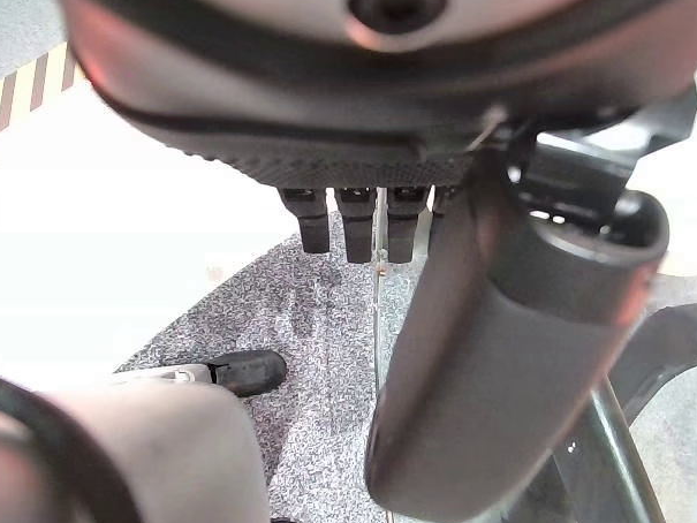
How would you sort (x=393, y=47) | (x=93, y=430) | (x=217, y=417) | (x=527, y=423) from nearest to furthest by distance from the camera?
(x=393, y=47), (x=527, y=423), (x=93, y=430), (x=217, y=417)

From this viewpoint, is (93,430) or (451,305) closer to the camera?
(451,305)

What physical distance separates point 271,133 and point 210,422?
0.16 meters

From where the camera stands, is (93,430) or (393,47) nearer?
(393,47)

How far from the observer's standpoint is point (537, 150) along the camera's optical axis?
2.12 inches

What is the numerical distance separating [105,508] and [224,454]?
0.06 m

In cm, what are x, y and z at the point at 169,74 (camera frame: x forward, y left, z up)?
(5.4, 2.6, 2.7)

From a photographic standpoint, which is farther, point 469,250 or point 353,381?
point 353,381

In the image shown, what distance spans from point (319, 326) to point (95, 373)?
337 millimetres

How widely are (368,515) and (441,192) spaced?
2.033 ft

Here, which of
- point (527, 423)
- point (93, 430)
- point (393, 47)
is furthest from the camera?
point (93, 430)

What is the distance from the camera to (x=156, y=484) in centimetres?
13.3

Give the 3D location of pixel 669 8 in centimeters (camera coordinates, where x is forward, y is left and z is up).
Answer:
(4.1, -4.0, 3.2)

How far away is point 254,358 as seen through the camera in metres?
0.55

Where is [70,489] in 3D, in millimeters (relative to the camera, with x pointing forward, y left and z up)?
(118, 92, -76)

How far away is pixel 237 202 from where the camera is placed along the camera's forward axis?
0.64 meters

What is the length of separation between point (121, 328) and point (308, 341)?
0.934ft

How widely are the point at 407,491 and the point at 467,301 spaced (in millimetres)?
61

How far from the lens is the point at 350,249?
0.546 feet

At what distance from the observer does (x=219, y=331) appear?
580mm

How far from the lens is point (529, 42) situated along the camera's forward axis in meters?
0.05

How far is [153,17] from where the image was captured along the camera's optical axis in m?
0.05

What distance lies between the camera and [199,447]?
158mm
